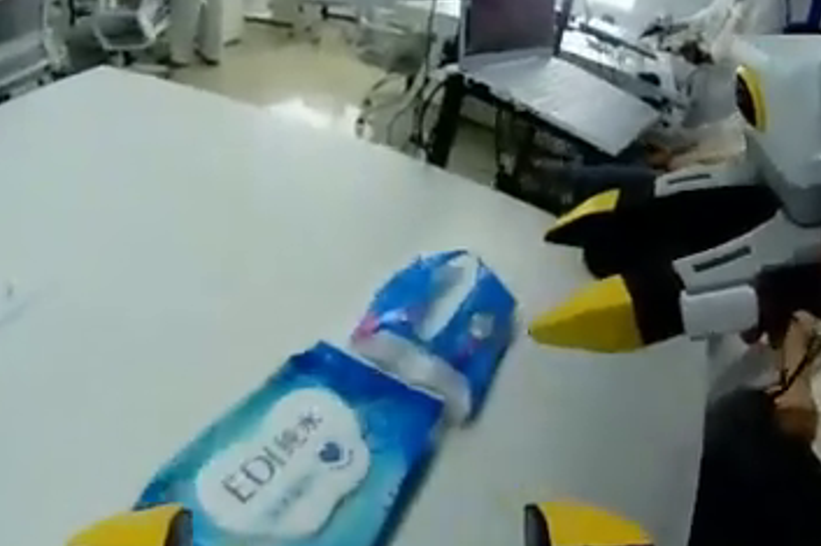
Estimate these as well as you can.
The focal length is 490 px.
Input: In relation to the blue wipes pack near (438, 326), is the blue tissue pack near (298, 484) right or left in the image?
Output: left
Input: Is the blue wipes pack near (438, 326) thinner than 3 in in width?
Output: No.
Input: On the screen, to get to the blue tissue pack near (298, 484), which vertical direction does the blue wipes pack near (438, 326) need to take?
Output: down
